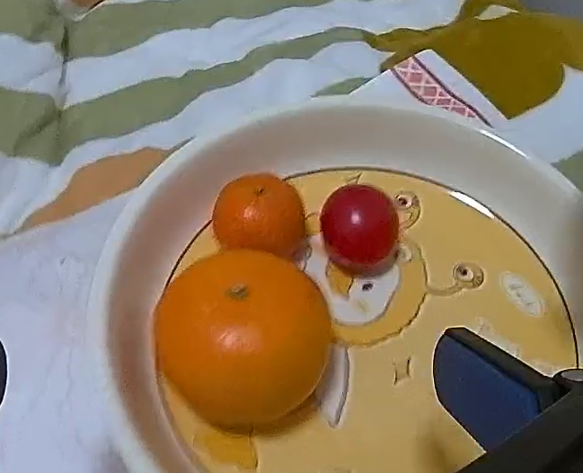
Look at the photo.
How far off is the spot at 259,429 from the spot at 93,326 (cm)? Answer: 6.6
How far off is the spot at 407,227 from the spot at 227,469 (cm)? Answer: 12.5
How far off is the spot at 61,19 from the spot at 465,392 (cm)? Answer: 63.7
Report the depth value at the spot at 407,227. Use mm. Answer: 280
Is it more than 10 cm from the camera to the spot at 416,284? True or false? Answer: True.
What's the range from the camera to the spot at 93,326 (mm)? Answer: 211
